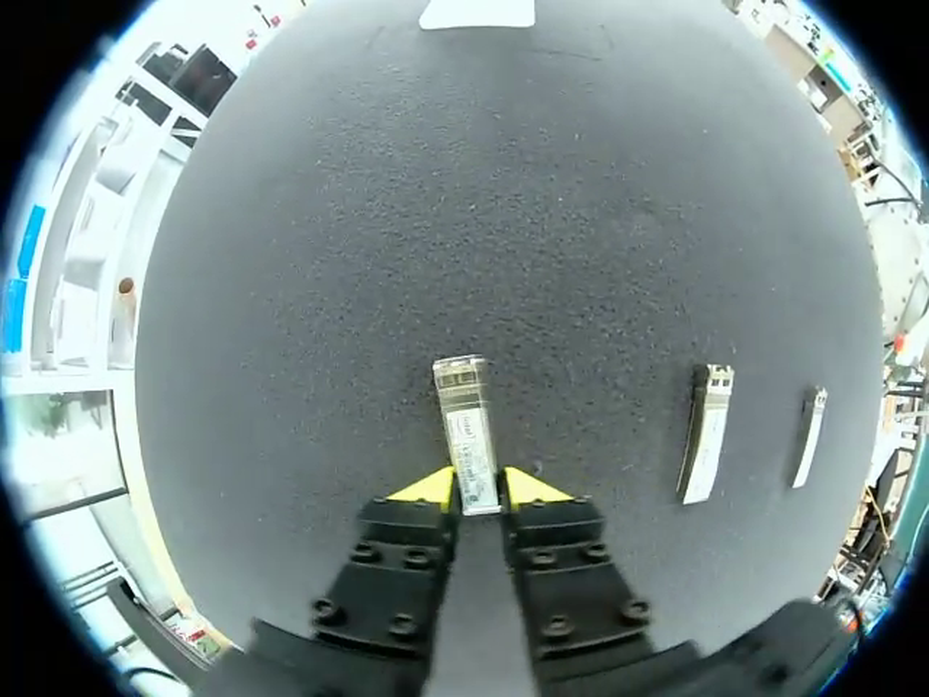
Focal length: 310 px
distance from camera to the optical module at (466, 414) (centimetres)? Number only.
10

